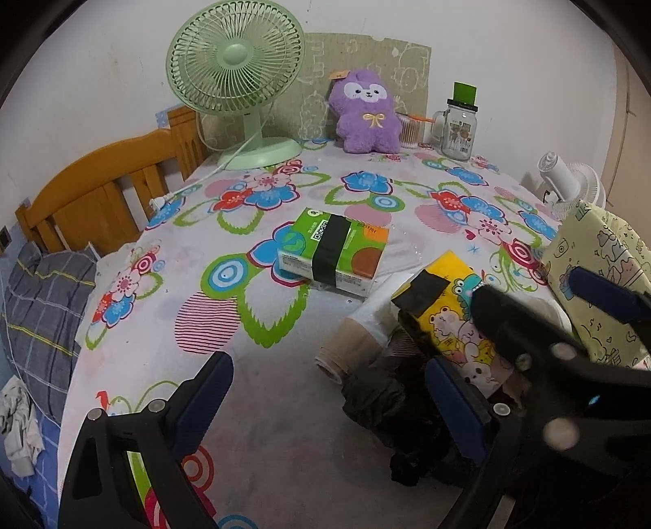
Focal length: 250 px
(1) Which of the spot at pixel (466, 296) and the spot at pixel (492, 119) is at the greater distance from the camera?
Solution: The spot at pixel (492, 119)
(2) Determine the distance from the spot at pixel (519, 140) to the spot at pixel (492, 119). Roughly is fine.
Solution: 0.15 metres
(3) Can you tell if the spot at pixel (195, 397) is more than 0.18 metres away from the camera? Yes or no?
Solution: No
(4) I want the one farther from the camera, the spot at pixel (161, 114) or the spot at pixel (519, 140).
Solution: The spot at pixel (519, 140)
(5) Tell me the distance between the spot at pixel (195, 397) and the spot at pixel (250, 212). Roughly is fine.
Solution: 0.25 metres
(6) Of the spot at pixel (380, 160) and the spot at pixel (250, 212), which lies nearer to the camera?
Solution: The spot at pixel (250, 212)
